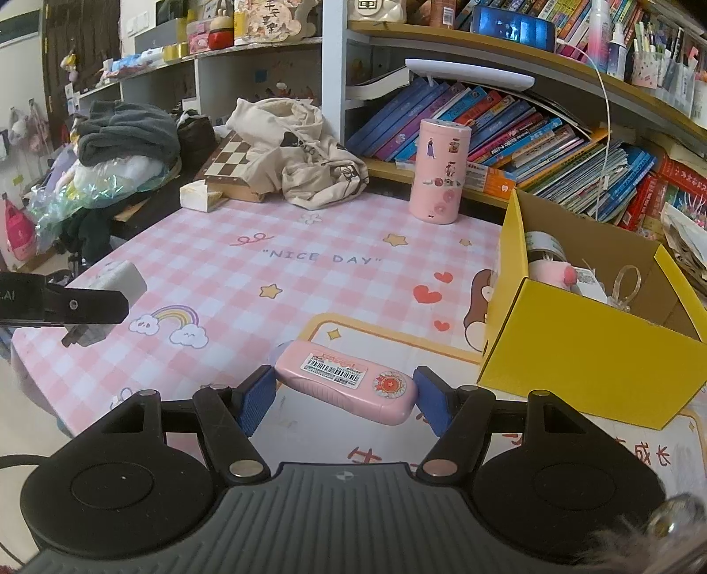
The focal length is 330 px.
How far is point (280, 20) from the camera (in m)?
0.466
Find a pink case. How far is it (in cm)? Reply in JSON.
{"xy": [376, 393], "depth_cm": 13.0}
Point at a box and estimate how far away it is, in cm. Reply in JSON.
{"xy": [602, 363], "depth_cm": 20.1}
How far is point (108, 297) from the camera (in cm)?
13.7
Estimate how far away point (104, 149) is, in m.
0.447
